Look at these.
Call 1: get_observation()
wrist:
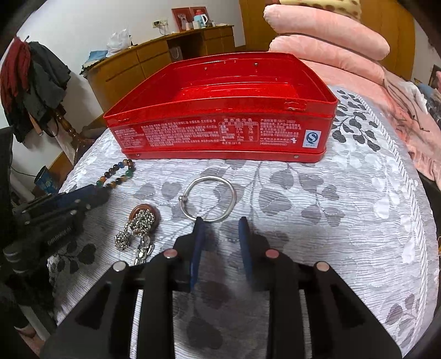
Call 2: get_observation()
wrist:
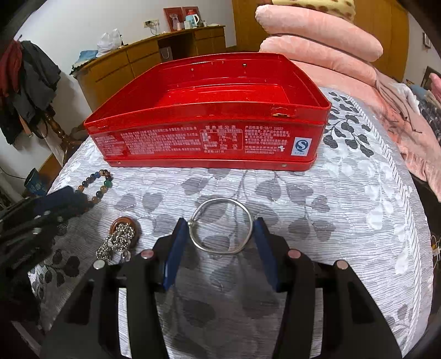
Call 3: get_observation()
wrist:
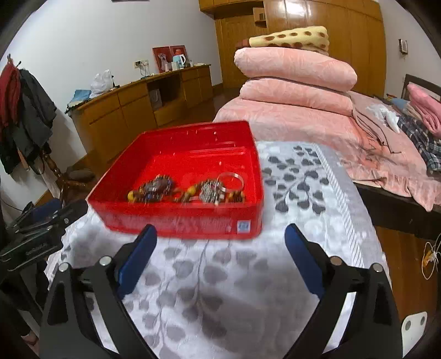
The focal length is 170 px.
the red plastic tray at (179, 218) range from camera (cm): 18
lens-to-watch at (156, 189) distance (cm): 27
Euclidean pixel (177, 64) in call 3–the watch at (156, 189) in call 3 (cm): 222
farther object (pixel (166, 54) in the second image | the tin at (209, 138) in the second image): pixel (166, 54) in the second image
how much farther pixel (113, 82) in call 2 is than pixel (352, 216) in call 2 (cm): 95
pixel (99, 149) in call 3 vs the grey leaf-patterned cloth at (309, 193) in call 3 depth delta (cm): 99
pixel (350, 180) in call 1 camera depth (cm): 13
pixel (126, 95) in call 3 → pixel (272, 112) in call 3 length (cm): 140
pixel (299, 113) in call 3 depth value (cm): 68
